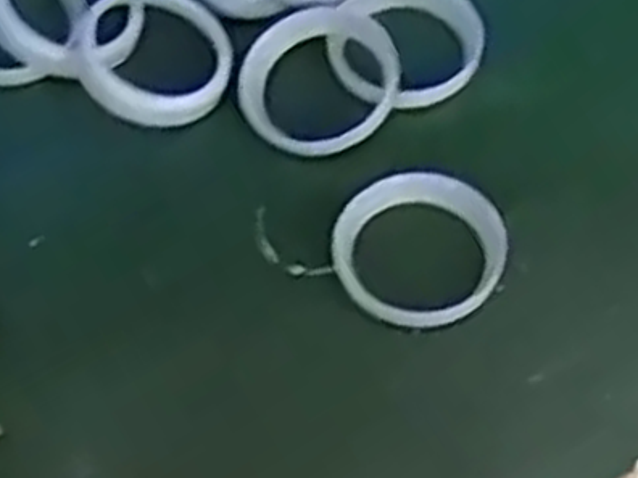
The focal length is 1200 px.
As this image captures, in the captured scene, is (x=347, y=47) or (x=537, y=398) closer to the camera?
(x=537, y=398)

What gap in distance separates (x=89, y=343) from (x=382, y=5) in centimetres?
18.1

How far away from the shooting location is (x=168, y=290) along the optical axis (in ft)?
1.397

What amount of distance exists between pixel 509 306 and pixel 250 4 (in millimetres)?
163

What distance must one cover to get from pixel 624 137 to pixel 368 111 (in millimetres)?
103

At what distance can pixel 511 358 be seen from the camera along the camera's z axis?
0.416 metres

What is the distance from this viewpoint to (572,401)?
16.07 inches

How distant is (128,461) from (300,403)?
59mm

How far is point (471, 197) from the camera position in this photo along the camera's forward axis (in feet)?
1.438

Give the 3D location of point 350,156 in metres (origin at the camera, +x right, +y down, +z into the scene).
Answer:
(0.012, -0.031, 0.462)

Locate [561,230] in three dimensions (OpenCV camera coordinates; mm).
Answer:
(91, -3, 452)

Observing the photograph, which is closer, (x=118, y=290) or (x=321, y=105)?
(x=118, y=290)

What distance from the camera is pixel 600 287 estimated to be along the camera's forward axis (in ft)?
1.439

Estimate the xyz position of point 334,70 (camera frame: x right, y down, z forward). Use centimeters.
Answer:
(0.6, -6.6, 47.8)

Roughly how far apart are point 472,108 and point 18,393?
0.209 meters

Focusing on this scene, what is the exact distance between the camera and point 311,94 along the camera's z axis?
47.5 centimetres

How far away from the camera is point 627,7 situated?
1.685 feet

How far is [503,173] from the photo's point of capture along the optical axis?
1.520 feet

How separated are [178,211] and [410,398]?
113 mm

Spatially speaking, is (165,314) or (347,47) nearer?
(165,314)

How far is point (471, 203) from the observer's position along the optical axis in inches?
17.25
